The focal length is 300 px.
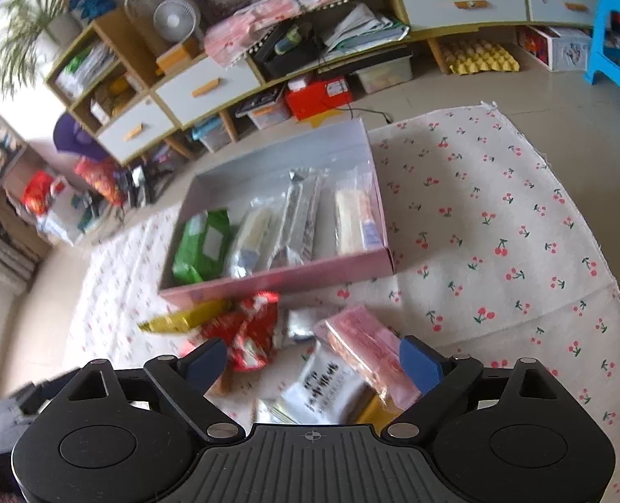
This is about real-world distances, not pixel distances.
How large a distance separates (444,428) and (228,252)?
0.31m

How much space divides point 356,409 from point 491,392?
0.16 m

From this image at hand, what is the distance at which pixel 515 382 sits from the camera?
65 millimetres

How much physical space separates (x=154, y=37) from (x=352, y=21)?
72.7cm

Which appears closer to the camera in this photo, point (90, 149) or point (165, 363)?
point (165, 363)

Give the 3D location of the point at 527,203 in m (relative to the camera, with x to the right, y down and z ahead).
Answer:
(0.205, -0.048, 0.237)

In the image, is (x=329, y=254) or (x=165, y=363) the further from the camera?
(x=329, y=254)

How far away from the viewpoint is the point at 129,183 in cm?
124.3

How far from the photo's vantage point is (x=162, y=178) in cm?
130.6

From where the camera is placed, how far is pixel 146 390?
75 millimetres

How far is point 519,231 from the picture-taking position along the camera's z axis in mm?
232

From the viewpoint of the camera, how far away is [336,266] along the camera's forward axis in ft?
0.84

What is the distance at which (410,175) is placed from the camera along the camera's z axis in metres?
0.32

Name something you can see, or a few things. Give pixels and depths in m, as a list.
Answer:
- white snack packet [327,384]: 0.219 m
- green packet [202,246]: 0.322 m

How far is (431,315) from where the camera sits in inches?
9.18

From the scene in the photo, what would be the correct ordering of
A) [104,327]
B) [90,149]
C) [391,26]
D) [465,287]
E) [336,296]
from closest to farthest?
[465,287]
[336,296]
[104,327]
[391,26]
[90,149]

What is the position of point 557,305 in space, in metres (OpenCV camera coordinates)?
(0.198, 0.040, 0.185)

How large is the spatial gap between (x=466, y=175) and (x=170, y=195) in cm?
120.9
